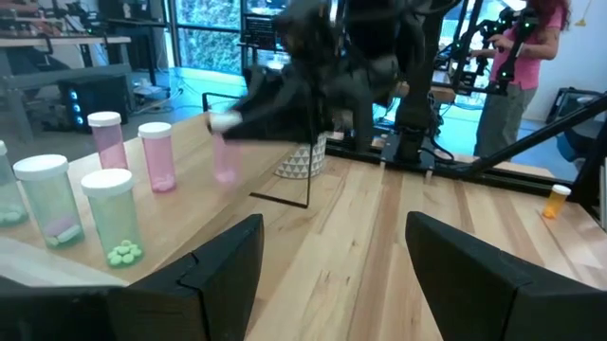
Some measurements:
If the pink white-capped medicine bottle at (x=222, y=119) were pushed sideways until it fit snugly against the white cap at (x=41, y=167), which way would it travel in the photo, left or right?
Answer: Left.
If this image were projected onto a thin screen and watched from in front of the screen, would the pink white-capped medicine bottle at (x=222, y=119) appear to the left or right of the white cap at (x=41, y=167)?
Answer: Right.
